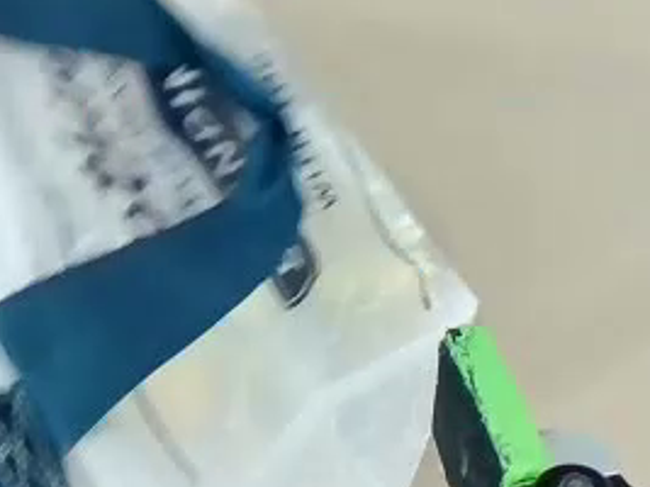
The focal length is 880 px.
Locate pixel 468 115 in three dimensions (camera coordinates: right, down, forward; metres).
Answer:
(0.076, -0.066, 0.459)

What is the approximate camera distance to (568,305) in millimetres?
455

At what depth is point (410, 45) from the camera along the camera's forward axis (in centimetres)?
46.3

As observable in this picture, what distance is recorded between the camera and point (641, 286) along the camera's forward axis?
44.6cm

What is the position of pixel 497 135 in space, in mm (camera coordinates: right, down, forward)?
(91, -55, 457)

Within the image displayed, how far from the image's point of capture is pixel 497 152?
457mm

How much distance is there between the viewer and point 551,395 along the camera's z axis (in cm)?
45.9

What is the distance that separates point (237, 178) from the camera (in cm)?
33.0

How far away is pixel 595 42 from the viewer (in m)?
0.44

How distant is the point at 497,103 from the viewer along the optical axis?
45.6 cm

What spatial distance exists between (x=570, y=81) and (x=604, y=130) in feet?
0.10

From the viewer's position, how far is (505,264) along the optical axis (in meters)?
0.46

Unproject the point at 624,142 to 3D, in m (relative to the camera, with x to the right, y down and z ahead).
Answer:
(0.157, -0.050, 0.443)

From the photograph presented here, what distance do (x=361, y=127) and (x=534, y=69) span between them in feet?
0.32
